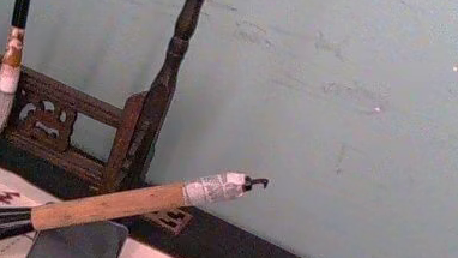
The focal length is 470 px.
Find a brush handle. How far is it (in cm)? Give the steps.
Location: (222, 187)
Edge pixels: (31, 220), (246, 183)
Span in pixels = √((246 − 31)² + (220 − 183)²) = 218 px
Physical span ≈ 11.4 cm
Depth = focal length × physical span / span in pixels = 470 × 11.4 / 218 = 24.6 cm
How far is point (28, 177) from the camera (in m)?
0.393
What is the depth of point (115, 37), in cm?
42.6
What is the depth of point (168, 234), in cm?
39.8
